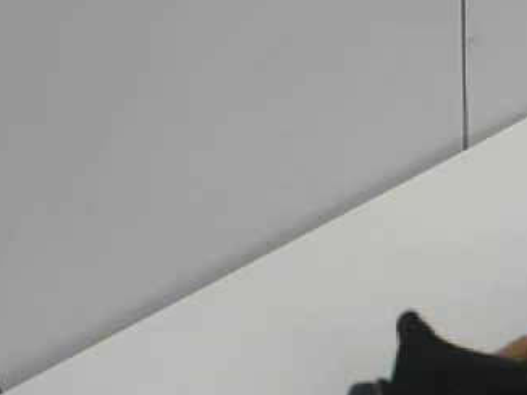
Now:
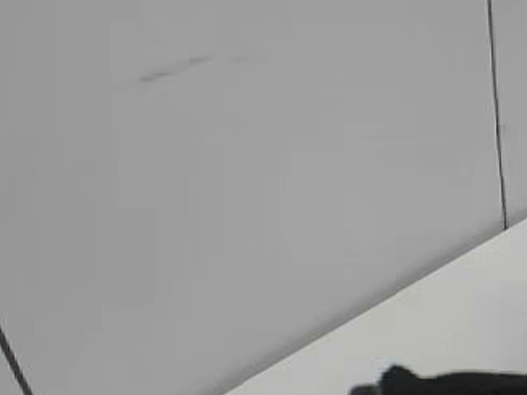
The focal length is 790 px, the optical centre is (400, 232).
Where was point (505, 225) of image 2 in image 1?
[465, 145]
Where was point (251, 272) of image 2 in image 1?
[195, 181]
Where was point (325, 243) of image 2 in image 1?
[276, 154]
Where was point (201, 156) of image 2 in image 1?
[141, 47]
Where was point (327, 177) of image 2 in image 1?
[280, 81]
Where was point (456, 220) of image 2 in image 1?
[415, 138]
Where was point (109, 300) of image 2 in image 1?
[36, 202]
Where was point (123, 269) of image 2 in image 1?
[53, 169]
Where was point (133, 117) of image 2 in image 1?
out of view
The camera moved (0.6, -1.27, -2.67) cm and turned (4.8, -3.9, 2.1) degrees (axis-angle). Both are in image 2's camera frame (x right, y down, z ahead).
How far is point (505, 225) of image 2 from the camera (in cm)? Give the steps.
Match in image 1: (465, 145)
Lens distortion: small
Corrected for the turn = (465, 145) rotated by (-4.8, 3.9, -2.1) degrees = (517, 208)
Parallax in y = 208 - 225 = -17 px
Pixels from centre = 208 - 232 = -24 px
Depth = (focal length * move down - pixels from centre * move ahead) / parallax = (790 * (-1.27) - (-24) * (-2.67)) / (-17) = (-1003.3 - 64.08) / (-17) = -1067.38 / (-17) = 62.8 cm
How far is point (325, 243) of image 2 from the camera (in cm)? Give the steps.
Match in image 1: (276, 154)
Lens distortion: small
Corrected for the turn = (276, 154) rotated by (-4.8, 3.9, -2.1) degrees = (330, 224)
Parallax in y = 224 - 243 = -19 px
Pixels from centre = 224 - 232 = -8 px
Depth = (focal length * move down - pixels from centre * move ahead) / parallax = (790 * (-1.27) - (-8) * (-2.67)) / (-19) = (-1003.3 - 21.36) / (-19) = -1024.66 / (-19) = 53.9 cm
